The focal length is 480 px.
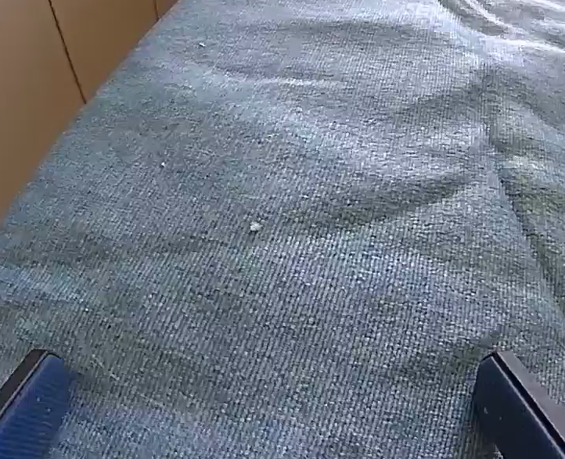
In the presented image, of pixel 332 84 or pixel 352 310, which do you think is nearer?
pixel 352 310

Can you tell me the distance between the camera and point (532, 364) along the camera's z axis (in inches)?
4.46

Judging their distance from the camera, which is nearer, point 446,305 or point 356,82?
point 446,305

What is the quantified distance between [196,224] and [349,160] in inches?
2.05

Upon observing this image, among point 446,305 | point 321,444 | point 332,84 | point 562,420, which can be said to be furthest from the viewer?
point 332,84

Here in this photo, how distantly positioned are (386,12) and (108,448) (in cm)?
20.3

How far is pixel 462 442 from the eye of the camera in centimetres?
10.3

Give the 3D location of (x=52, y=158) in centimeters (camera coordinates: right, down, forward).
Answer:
(-7.7, -2.4, 14.7)

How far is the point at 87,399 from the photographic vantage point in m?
0.106

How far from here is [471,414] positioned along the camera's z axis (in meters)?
0.107

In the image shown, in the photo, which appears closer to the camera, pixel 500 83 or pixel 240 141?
pixel 240 141

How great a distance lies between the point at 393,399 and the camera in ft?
0.358

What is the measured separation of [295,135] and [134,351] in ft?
0.278

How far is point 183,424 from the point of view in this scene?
104mm

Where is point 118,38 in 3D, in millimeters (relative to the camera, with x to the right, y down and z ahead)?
(-425, -494, 1129)

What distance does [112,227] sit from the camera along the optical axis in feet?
0.436

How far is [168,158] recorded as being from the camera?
5.83 inches

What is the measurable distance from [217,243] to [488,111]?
113 millimetres

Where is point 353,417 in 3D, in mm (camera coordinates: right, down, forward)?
(17, 44, 106)

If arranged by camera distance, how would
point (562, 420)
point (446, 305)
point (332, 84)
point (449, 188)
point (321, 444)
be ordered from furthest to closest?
point (332, 84), point (449, 188), point (446, 305), point (321, 444), point (562, 420)

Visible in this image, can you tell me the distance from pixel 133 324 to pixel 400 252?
0.075 metres

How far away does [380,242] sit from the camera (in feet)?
0.440

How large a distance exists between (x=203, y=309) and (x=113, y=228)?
0.037 meters
